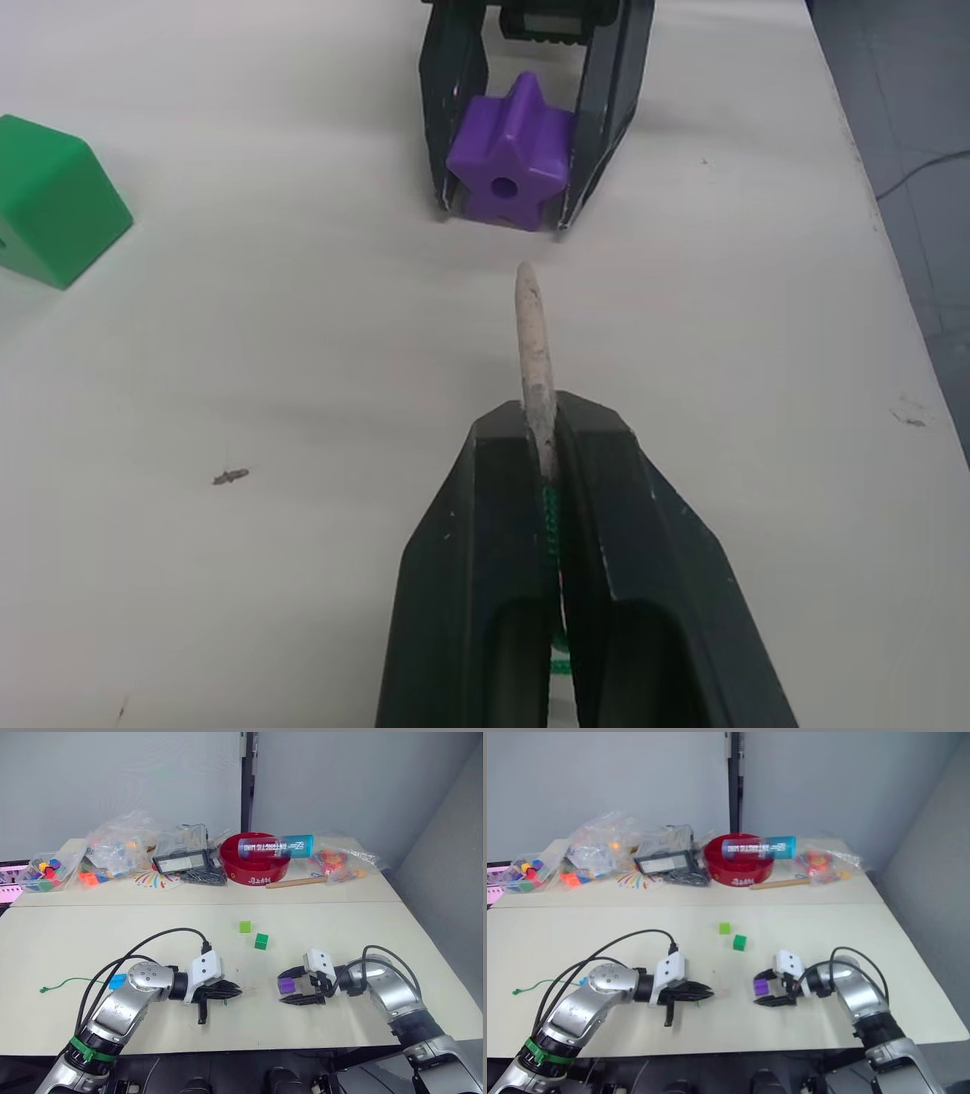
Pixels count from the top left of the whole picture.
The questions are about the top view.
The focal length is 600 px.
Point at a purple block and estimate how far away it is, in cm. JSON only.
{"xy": [511, 152], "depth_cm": 15.2}
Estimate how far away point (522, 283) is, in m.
0.111
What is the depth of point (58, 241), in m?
0.150
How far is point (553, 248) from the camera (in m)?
0.171
